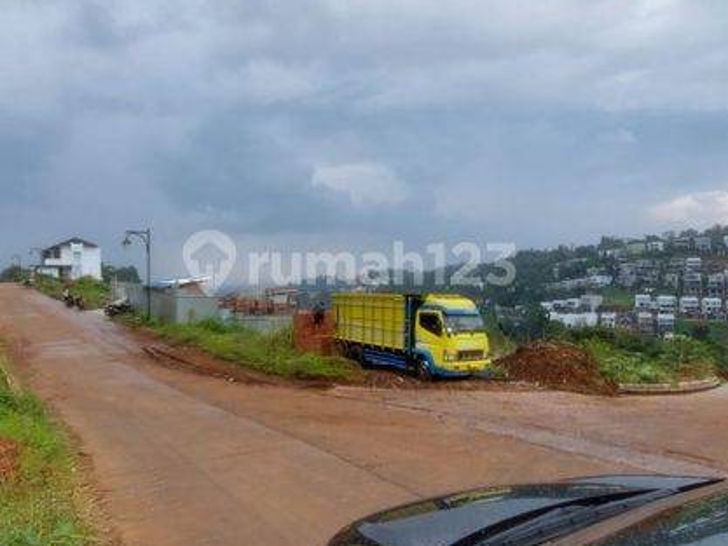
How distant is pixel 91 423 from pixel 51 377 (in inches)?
223

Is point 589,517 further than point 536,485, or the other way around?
point 536,485

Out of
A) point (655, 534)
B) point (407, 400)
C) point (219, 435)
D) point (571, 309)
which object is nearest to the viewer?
point (655, 534)

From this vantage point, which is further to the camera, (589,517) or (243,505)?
(243,505)

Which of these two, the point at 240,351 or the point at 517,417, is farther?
the point at 240,351

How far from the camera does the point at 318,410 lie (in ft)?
36.6

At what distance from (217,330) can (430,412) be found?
12.8 metres

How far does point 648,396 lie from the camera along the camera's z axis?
1417cm

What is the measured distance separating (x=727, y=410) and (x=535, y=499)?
440 inches

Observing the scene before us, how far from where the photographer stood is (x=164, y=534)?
17.1 ft

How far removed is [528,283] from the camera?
187ft

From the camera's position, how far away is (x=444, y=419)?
10.4 m

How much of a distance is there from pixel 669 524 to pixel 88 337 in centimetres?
2421

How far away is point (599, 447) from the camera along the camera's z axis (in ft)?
28.2

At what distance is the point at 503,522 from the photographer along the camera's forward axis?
2386mm

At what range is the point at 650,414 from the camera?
11.6 metres

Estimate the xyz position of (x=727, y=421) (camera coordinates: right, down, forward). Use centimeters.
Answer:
(589, 241, 1096)

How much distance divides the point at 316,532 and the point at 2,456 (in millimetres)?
3534

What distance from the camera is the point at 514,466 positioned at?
7395 mm

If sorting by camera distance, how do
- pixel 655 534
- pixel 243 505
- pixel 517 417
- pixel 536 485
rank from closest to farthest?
pixel 655 534 < pixel 536 485 < pixel 243 505 < pixel 517 417

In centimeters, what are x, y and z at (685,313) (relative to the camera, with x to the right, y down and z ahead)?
(2227, 279, 4666)

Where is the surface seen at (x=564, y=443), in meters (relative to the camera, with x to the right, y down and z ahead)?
(2.60, 2.22, 8.71)

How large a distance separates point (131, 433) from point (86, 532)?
450cm
